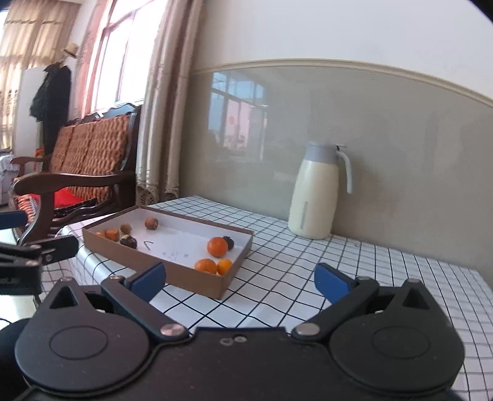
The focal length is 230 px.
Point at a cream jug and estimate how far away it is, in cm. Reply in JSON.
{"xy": [314, 197], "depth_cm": 61.2}
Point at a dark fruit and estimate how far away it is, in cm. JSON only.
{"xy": [229, 242], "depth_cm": 51.1}
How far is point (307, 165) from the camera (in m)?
0.623
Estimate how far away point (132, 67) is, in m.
1.290
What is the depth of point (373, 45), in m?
0.524
